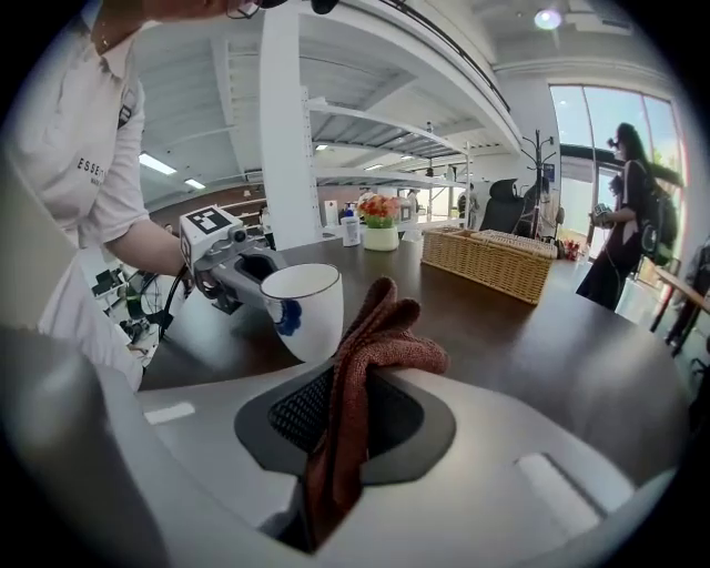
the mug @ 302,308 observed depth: 12.7 cm
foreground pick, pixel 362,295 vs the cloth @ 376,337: The cloth @ 376,337
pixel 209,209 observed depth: 19.5 cm
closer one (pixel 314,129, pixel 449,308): Pixel 449,308
